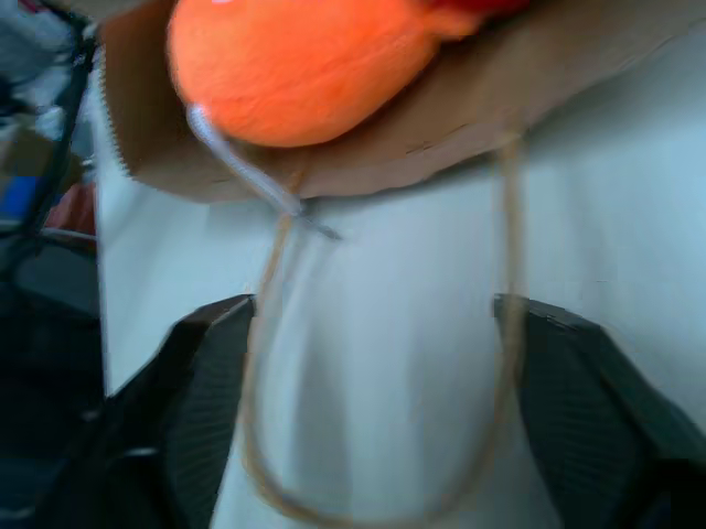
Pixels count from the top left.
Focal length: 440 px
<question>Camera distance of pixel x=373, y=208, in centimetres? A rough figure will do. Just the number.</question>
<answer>15</answer>
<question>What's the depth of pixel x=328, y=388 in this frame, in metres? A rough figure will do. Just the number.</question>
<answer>0.13</answer>
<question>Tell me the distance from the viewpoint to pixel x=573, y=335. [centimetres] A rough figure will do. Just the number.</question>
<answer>7</answer>
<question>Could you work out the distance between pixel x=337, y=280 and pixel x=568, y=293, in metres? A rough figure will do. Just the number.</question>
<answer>0.07</answer>
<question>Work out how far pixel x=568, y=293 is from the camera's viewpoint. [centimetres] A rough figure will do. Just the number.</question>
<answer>10</answer>
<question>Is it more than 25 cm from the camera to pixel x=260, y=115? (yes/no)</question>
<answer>No</answer>
